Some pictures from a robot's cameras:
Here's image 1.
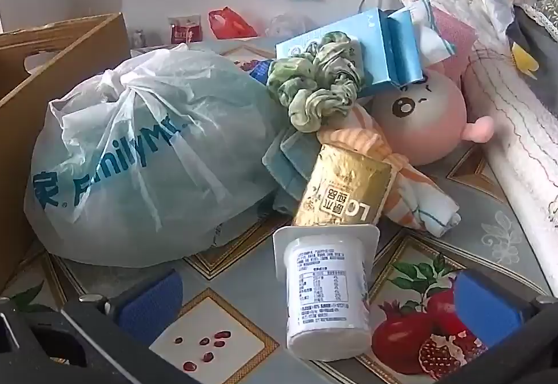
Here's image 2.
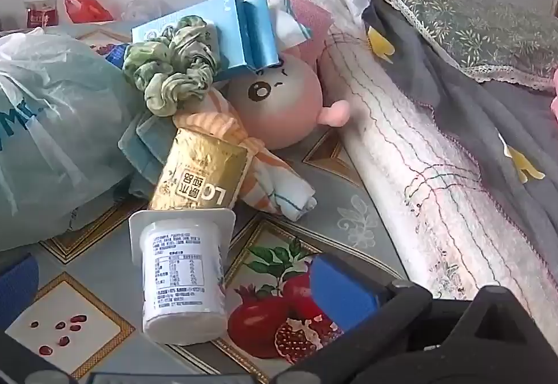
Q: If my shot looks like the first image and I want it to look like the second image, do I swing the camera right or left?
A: right
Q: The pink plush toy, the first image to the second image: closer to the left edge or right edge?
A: left edge
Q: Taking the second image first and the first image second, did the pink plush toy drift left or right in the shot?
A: right
